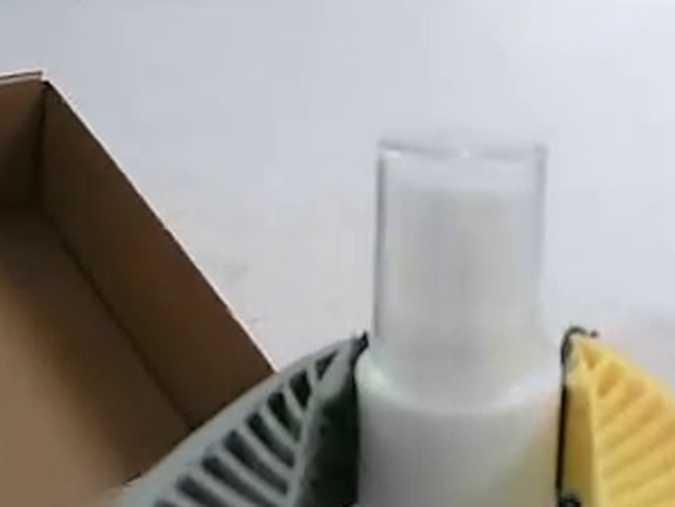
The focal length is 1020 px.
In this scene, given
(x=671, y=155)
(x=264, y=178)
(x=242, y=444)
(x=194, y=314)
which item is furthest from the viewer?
(x=671, y=155)

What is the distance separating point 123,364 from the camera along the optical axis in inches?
13.05

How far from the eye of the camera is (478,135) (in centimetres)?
47.2

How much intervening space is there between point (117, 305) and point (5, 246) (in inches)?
1.76

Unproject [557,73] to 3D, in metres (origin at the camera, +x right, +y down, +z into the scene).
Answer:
(0.118, -0.097, 0.540)

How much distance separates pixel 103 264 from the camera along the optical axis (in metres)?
0.345

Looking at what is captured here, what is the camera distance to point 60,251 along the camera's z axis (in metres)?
0.361

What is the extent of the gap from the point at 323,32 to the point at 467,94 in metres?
0.077

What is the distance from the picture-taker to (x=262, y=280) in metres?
0.366

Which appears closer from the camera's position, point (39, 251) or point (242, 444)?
point (242, 444)

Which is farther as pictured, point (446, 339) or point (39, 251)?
point (39, 251)

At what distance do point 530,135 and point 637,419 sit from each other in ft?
1.298

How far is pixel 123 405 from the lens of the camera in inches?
12.57

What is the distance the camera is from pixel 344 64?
0.487 meters

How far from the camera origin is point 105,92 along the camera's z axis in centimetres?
42.9

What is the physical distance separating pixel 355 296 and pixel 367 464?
256 mm

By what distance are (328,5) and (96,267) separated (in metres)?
0.231

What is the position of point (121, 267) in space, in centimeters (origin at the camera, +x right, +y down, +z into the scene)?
(-6.6, 0.4, 33.6)

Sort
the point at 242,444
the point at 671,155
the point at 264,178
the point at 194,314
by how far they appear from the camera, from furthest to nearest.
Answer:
1. the point at 671,155
2. the point at 264,178
3. the point at 194,314
4. the point at 242,444

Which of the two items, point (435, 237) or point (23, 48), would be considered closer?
point (435, 237)

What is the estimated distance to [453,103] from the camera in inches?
19.15

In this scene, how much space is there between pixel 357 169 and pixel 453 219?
0.325 meters

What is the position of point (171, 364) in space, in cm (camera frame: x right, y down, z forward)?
(-4.9, 3.3, 32.2)
